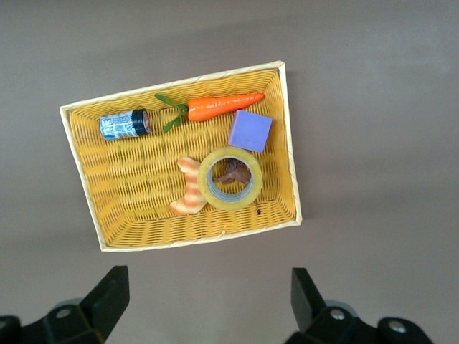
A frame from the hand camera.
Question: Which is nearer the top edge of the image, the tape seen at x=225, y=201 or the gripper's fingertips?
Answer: The tape seen at x=225, y=201

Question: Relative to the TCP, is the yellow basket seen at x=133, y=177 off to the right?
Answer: No

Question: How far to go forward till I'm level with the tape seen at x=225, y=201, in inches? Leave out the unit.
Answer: 12.9

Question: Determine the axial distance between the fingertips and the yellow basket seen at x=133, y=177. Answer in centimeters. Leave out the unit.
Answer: 40.0

